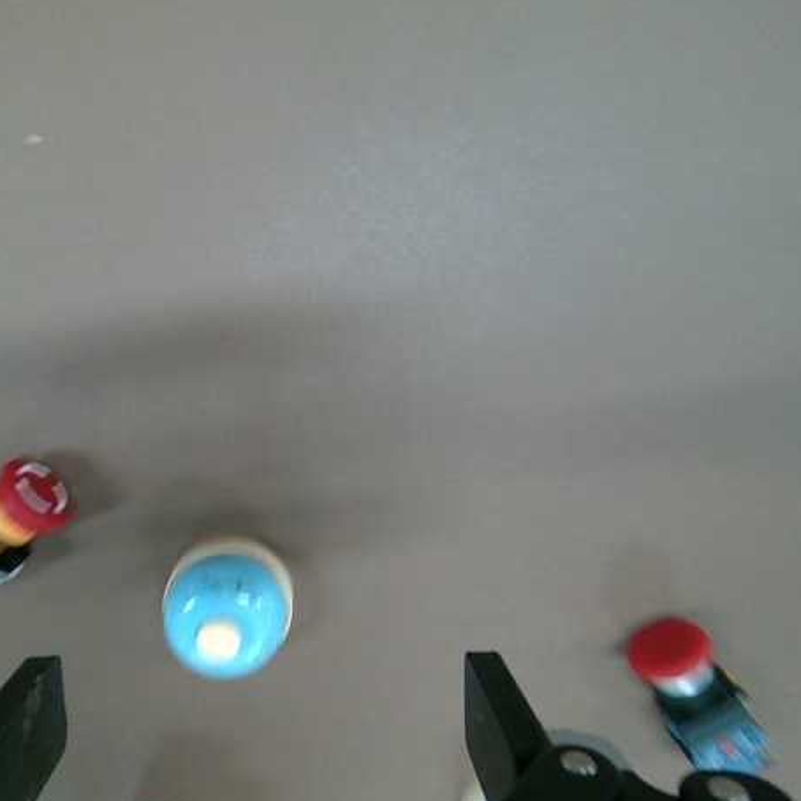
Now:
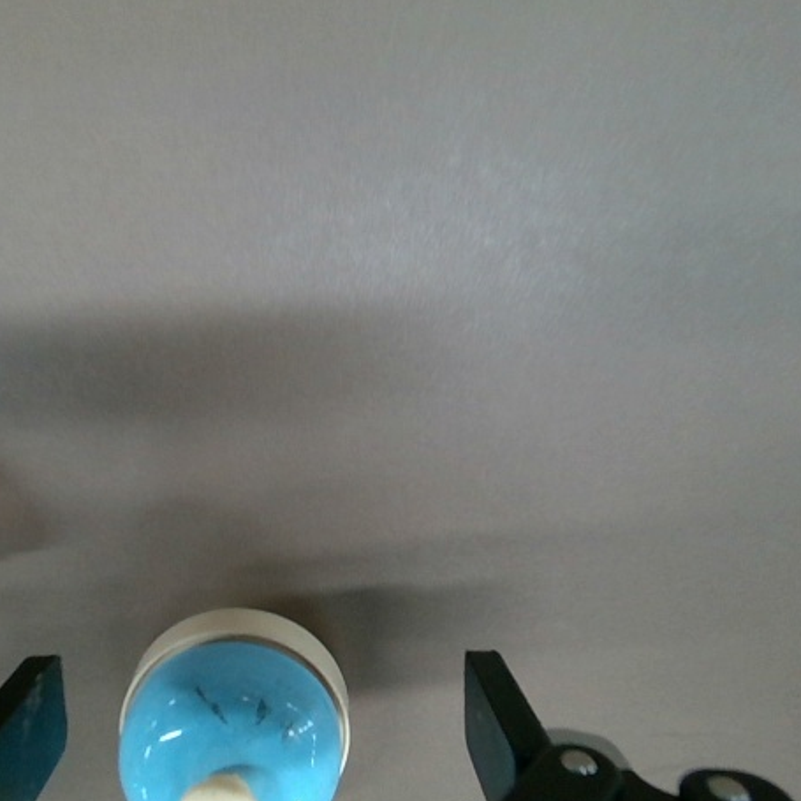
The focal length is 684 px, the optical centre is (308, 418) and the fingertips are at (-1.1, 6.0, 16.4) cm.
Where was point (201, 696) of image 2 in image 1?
[205, 584]
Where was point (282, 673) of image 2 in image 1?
[252, 571]
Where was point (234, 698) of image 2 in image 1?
[224, 583]
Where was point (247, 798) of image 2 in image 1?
[232, 632]
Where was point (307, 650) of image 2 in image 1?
[269, 559]
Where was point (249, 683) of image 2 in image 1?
[232, 576]
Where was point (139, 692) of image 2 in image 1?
[172, 587]
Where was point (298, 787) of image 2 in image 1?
[261, 629]
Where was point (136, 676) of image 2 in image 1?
[170, 579]
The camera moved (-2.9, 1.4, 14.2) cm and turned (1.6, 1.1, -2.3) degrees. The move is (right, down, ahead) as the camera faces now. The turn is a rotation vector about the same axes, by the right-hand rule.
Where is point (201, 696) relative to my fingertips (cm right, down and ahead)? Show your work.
Match in image 1: (205, 584)
Lens distortion: small
Corrected for the turn = (205, 584) rotated by (-1.6, -1.1, 2.3) degrees = (184, 600)
Shift in y = 600 - 696 = -96 px
Pixels from centre = 600 - 418 = 182 px
Depth = (focal length × move down - pixels from centre × move ahead) / shift = (684 × 1.4 - 182 × 14.2) / (-96) = (957.6 - 2584.4) / (-96) = -1626.8 / (-96) = 16.9 cm
Right of the camera = (x - centre x) × depth / focal length = (201 - 308) × 16.9 / 684 = -2.6 cm
Down from the camera = (y - centre y) × depth / focal length = (696 - 418) × 16.9 / 684 = 6.9 cm
From the fingertips = (right, down, depth) - fingertips = (-2.6, 6.9, 16.9) - (-1.1, 6.0, 16.4) = (-1.5, 0.9, 0.5) cm
Is that point where the fingertips would close? yes
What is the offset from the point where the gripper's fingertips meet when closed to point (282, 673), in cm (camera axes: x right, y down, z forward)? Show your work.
Match in image 1: (252, 571)
Lens distortion: small
Corrected for the turn = (252, 571) rotated by (-1.6, -1.1, 2.3) degrees = (232, 589)
Shift in y = 589 - 673 = -84 px
Pixels from centre = 589 - 418 = 171 px
Depth = (focal length × move down - pixels from centre × move ahead) / shift = (684 × 1.4 - 171 × 14.2) / (-84) = (957.6 - 2428.2) / (-84) = -1470.6 / (-84) = 17.5 cm
Right of the camera = (x - centre x) × depth / focal length = (282 - 308) × 17.5 / 684 = -0.7 cm
Down from the camera = (y - centre y) × depth / focal length = (673 - 418) × 17.5 / 684 = 6.5 cm
From the fingertips = (right, down, depth) - fingertips = (-0.7, 6.5, 17.5) - (-1.1, 6.0, 16.4) = (0.4, 0.5, 1.1) cm
Is that point where the fingertips would close? maybe
